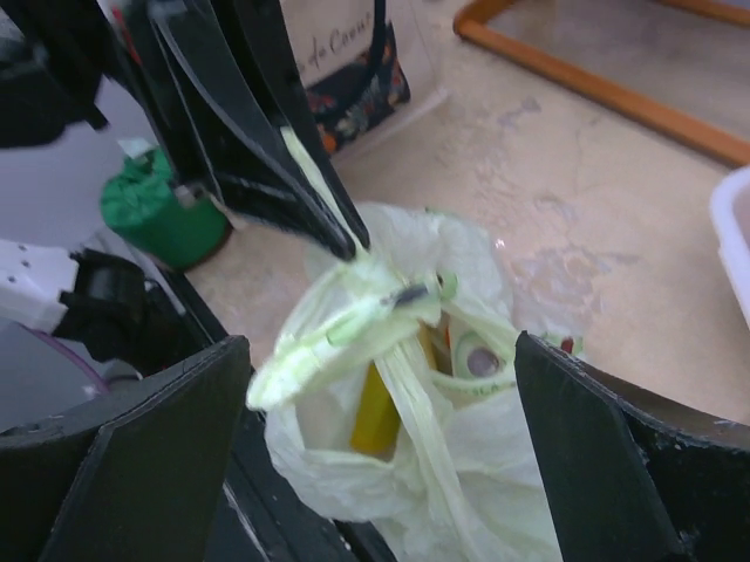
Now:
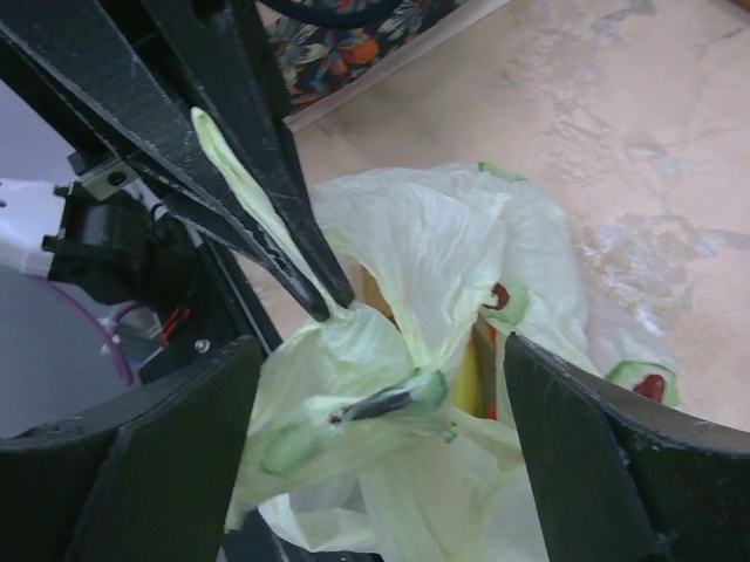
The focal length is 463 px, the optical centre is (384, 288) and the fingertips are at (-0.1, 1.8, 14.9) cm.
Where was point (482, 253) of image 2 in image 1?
[428, 252]
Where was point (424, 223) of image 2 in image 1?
[394, 229]
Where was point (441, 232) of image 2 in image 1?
[404, 237]
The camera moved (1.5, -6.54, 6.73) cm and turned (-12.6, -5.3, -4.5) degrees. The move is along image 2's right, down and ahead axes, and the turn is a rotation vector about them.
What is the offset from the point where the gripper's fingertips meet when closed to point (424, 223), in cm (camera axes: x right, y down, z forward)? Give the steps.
Same point in image 1: (394, 229)
Lens distortion: small
Corrected for the turn = (394, 229) rotated by (12.6, 5.3, 4.5) degrees = (448, 123)
Disparity in y = 123 - 223 = -100 px
Pixels from centre = 123 - 288 = -165 px
Depth = (focal length * move down - pixels from centre * move ahead) / disparity = (463 * (-6.54) - (-165) * 6.73) / (-100) = (-3028.02 - (-1110.45)) / (-100) = -1917.57 / (-100) = 19.2 cm
Right of the camera = (x - centre x) * depth / focal length = (424 - 384) * 19.2 / 463 = 1.7 cm
Down from the camera = (y - centre y) * depth / focal length = (223 - 288) * 19.2 / 463 = -2.7 cm
Offset = (right, down, depth) - fingertips = (1.7, -2.7, 19.2) - (-0.1, 1.8, 14.9) = (1.8, -4.5, 4.3) cm
Between the fingers? no
